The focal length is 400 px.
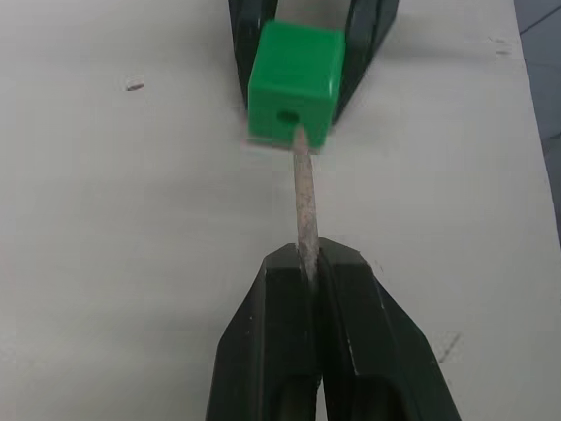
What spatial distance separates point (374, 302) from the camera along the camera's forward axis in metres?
0.068

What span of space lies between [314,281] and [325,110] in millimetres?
73

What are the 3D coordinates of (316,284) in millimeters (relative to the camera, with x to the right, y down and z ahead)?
(7, 15, 79)

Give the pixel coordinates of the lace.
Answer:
(303, 213)

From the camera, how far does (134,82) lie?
0.551ft

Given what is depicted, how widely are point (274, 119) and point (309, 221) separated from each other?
6.0 cm

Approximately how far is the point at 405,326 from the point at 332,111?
0.087m

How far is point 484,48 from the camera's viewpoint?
184 millimetres

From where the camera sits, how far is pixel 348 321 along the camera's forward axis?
64 mm

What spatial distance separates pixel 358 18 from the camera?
5.49 inches

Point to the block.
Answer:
[295, 82]

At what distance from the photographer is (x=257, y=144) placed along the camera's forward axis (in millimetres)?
155

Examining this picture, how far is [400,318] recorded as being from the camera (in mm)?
67

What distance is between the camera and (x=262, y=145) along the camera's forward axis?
0.507ft

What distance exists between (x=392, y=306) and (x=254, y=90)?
0.088 meters

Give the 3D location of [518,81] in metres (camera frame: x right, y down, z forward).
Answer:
(0.107, -0.058, 0.179)
